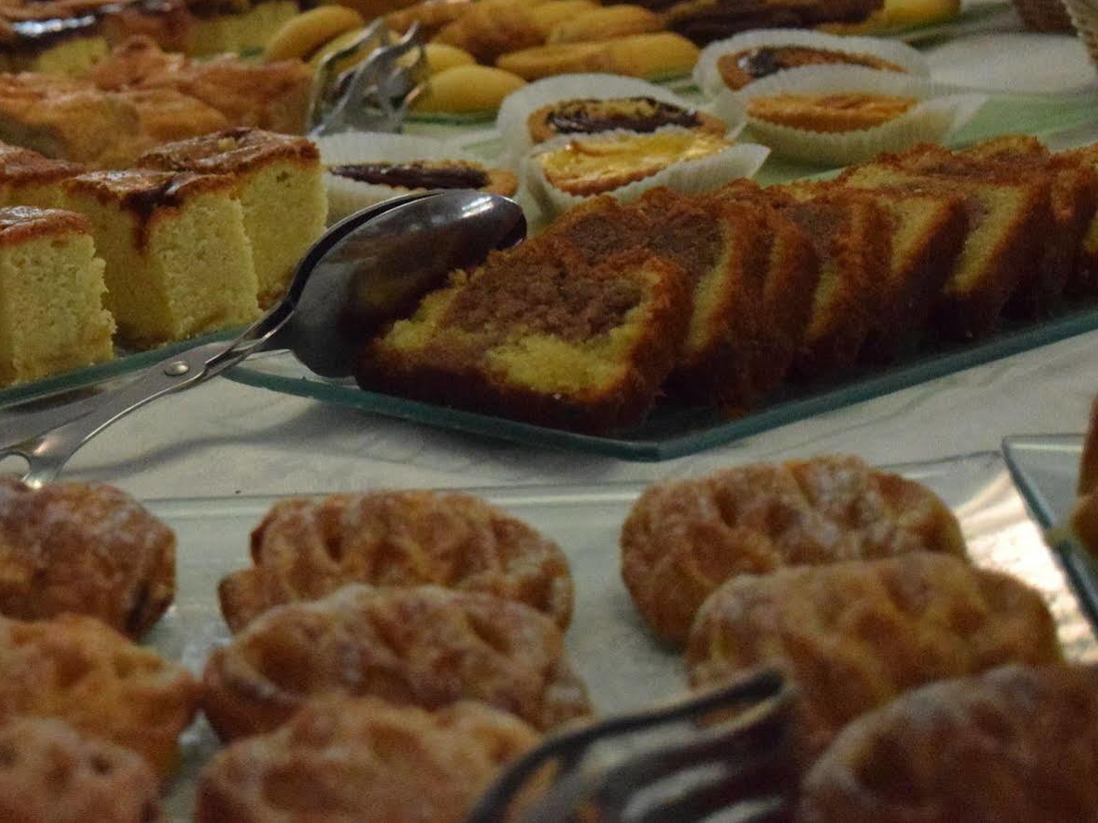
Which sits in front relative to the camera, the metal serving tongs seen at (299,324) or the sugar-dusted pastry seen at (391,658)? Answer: sugar-dusted pastry
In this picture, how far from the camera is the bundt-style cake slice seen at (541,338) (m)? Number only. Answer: 0.879
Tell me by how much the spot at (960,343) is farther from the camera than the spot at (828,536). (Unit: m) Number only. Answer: 0.190
